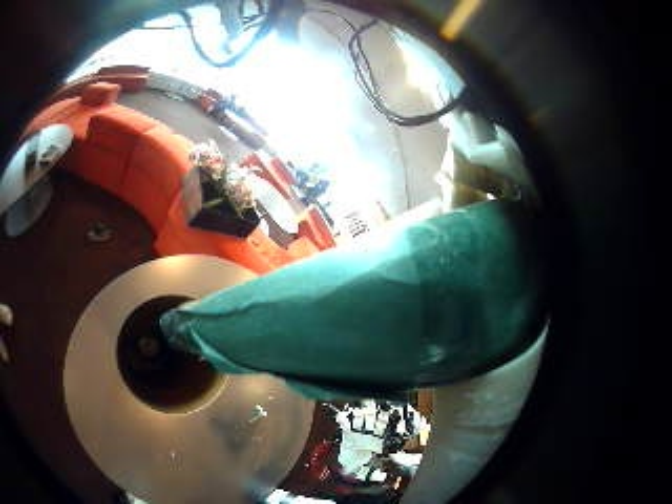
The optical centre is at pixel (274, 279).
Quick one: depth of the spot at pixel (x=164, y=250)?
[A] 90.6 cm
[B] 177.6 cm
[A]
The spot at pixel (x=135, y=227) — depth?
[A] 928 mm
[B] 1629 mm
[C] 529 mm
[A]
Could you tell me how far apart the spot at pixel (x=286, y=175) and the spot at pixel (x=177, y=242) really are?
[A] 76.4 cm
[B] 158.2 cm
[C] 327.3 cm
[C]
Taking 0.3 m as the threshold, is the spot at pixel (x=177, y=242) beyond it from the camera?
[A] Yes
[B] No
[A]
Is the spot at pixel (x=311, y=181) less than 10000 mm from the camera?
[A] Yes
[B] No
[A]
